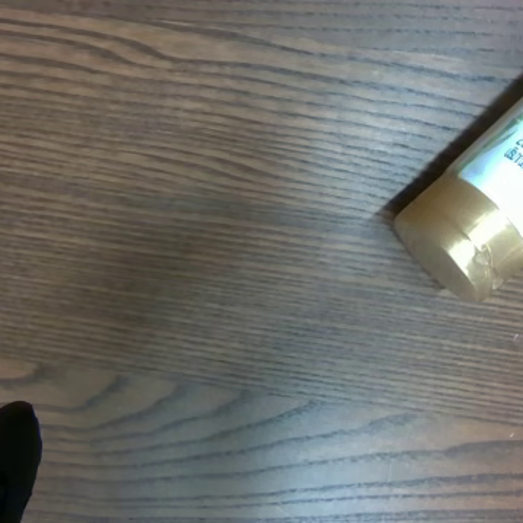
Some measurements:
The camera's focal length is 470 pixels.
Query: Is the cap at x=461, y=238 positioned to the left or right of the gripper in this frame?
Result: right
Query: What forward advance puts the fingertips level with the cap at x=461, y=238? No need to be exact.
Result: 0.09 m
